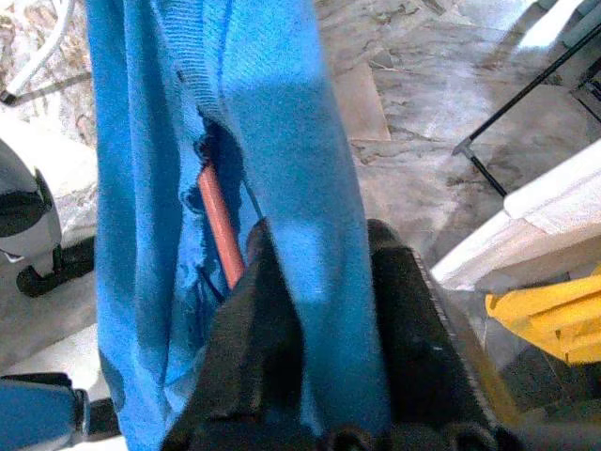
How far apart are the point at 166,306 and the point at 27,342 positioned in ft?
2.676

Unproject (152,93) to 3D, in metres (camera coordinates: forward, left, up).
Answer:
(0.113, 0.044, 0.038)

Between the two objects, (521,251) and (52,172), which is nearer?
(521,251)

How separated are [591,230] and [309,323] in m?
0.658

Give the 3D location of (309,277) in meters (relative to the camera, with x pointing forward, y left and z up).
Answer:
(0.061, -0.002, -0.009)

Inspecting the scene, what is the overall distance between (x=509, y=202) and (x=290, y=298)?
0.583 m

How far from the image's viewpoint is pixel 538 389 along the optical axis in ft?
2.927

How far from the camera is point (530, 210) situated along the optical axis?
0.538 m

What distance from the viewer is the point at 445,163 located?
1113mm

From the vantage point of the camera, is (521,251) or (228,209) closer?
(228,209)

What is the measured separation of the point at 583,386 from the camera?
87.3 centimetres

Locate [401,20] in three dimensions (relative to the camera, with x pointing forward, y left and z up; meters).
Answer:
(1.378, -0.370, 0.728)

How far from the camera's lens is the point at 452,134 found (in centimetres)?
117.4

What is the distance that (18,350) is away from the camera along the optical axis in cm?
73.4

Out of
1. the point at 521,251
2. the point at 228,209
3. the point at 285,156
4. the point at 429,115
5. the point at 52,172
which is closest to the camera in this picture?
the point at 285,156

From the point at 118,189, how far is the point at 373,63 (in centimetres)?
123.8

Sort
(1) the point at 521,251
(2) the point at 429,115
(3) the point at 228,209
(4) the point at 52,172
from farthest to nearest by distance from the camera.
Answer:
1. (2) the point at 429,115
2. (4) the point at 52,172
3. (1) the point at 521,251
4. (3) the point at 228,209

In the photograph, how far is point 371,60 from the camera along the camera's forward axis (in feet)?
4.055

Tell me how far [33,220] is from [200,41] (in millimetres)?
561

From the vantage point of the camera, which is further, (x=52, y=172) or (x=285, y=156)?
(x=52, y=172)

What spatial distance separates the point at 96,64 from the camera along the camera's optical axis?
0.454ft

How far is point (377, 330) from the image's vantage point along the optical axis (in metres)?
0.063

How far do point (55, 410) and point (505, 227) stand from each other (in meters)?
0.652
